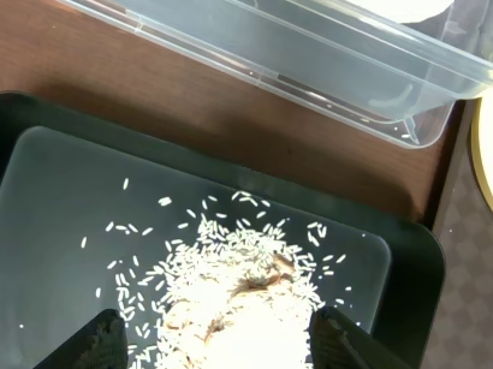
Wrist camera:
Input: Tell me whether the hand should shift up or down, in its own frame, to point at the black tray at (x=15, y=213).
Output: down
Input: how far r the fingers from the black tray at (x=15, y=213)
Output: 18.8 centimetres
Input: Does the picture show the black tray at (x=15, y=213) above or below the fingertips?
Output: above
